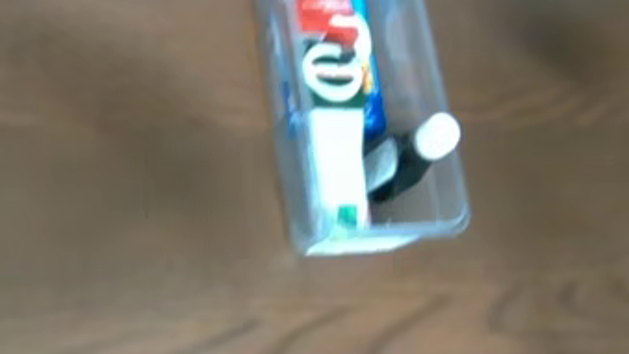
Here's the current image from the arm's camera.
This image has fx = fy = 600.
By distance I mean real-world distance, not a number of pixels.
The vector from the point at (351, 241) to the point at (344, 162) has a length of 7.4 centimetres.
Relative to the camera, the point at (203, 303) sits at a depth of 49.1 centimetres.
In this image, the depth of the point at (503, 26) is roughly 74.9 centimetres.
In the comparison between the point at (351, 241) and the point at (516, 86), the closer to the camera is the point at (351, 241).
